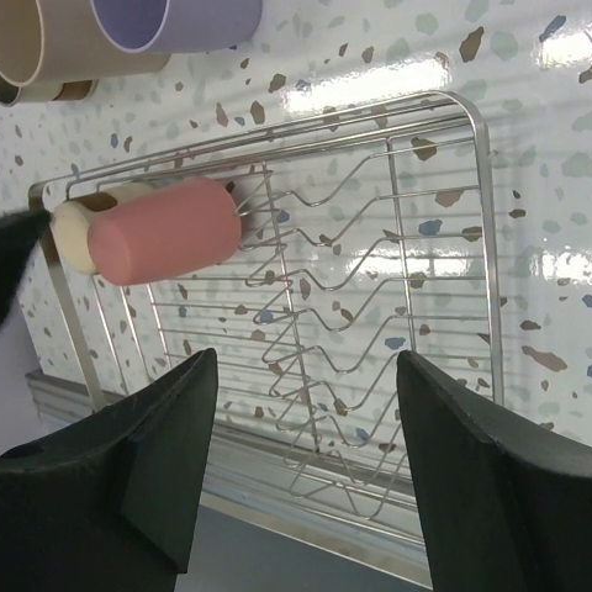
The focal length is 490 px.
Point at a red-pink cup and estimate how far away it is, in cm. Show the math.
Location: (181, 228)
Opposite edges: (92, 258), (235, 211)
Size in pixels = √((235 − 92)² + (258 − 211)²) = 151 px
Actual size ≈ 11.8 cm
Depth = focal length × actual size / size in pixels = 490 × 11.8 / 151 = 38.3 cm
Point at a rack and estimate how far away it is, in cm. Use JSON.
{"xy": [365, 262], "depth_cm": 39.6}
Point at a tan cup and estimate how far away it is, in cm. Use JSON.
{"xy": [31, 40], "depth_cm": 38.6}
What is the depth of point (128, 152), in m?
0.508
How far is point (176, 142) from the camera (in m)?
0.465
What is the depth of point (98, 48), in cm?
36.5
